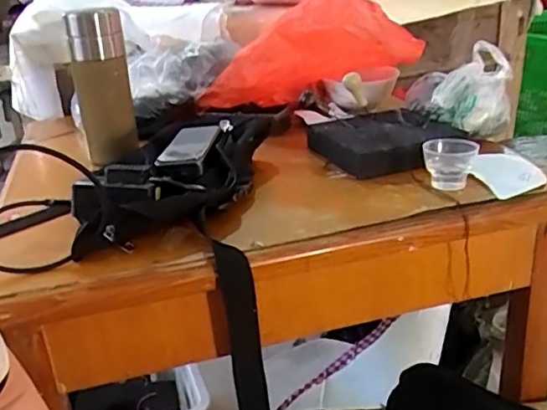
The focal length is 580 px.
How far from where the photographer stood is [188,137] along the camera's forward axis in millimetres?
686

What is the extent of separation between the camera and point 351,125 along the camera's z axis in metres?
0.730

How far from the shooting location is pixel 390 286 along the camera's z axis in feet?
1.907

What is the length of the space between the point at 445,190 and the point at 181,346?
0.308 metres

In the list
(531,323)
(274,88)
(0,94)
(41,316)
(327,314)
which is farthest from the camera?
(0,94)

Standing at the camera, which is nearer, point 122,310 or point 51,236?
point 122,310

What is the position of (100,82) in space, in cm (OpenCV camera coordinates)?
(-21.9, -15.5, 73.0)

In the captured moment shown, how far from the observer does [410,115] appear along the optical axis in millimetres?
735

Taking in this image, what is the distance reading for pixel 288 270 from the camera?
0.529m

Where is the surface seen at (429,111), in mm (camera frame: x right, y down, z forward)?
(191, -114, 707)

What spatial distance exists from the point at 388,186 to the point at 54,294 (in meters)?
0.343

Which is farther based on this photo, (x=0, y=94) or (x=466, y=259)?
(x=0, y=94)

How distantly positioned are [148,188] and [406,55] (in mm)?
450

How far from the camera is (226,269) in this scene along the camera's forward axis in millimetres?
511

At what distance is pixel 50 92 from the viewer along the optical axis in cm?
101.2

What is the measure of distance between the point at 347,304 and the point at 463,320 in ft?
1.995

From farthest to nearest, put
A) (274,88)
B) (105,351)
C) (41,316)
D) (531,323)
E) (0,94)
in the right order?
(0,94) → (274,88) → (531,323) → (105,351) → (41,316)

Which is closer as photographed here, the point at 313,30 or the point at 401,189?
the point at 401,189

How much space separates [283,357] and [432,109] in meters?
0.590

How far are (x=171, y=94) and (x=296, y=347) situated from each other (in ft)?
1.793

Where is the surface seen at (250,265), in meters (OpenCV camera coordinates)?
(-0.021, 0.054, 0.513)

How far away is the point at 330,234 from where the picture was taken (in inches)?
20.92

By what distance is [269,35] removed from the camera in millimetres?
883
